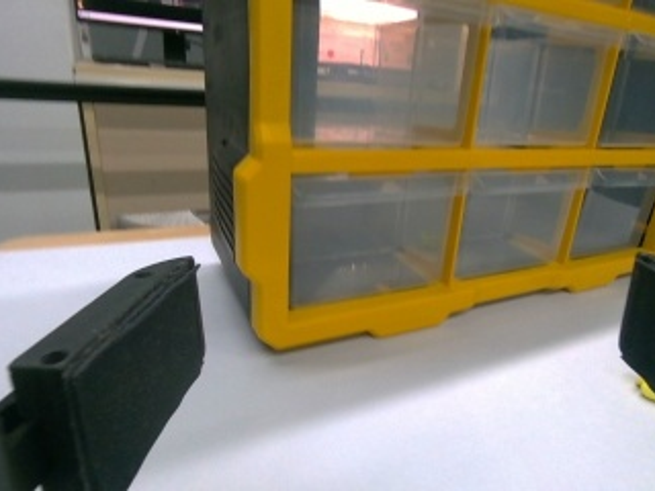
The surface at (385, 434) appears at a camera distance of 8 in.
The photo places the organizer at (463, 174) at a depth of 11 in.
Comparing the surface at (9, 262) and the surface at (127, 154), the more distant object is the surface at (127, 154).
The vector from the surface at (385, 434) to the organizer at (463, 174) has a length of 6 in.
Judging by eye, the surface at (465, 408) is 9 in from the camera.
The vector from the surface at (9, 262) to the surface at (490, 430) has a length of 14 in.
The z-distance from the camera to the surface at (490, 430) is 8 in.
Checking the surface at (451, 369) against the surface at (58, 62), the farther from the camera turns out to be the surface at (58, 62).
